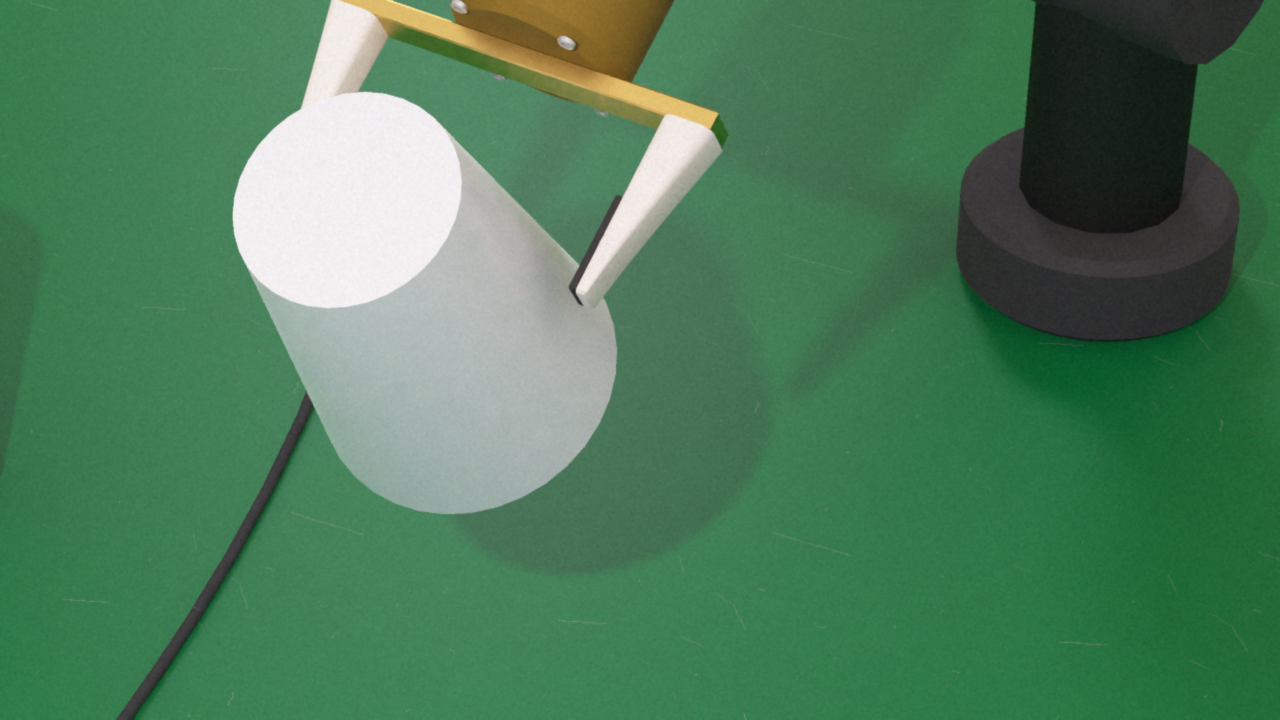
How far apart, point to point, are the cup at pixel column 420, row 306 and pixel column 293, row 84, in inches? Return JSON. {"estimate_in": 19.7}
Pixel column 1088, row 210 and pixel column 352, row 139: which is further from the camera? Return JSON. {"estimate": "pixel column 1088, row 210"}
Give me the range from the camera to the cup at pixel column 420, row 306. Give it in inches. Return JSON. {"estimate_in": 36.3}
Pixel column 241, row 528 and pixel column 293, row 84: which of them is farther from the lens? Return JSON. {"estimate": "pixel column 293, row 84"}
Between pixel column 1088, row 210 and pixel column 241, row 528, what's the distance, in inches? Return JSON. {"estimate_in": 12.6}
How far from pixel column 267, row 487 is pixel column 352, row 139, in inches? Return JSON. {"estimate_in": 11.4}
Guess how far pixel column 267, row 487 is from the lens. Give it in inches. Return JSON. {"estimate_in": 47.3}
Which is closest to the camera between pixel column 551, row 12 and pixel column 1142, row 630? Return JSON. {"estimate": "pixel column 551, row 12"}
